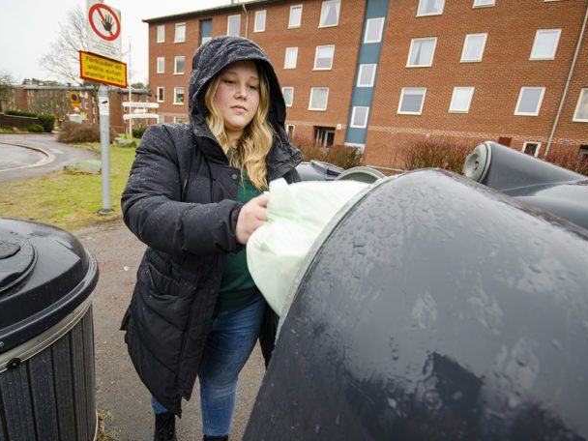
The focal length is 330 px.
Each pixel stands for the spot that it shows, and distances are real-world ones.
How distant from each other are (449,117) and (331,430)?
22.6m

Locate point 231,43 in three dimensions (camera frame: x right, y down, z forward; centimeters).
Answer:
(-27, -76, 138)

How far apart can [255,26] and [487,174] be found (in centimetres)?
2879

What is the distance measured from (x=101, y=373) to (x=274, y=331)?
1544mm

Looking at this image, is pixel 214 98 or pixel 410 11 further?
pixel 410 11

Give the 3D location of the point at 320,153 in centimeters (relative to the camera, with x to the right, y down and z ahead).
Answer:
(90, -239, 1166)

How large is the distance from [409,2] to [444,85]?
564 cm

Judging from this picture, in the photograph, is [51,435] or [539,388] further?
[51,435]

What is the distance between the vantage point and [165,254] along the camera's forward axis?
130 centimetres

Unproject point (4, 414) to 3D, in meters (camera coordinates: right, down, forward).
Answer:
(-0.94, 0.63, 0.99)

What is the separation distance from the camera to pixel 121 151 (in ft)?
48.7

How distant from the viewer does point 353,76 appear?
2264cm

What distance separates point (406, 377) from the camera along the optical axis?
0.46 metres

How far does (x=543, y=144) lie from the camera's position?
734 inches

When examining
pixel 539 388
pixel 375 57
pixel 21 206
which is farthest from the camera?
pixel 375 57

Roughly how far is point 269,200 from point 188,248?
0.34 m

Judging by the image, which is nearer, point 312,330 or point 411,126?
point 312,330

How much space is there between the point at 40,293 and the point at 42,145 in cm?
1845

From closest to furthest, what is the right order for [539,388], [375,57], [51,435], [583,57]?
[539,388] < [51,435] < [583,57] < [375,57]

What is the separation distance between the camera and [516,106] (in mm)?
18722

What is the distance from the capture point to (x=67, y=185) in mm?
6821

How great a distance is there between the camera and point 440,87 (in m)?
20.1

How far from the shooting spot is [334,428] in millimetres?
504
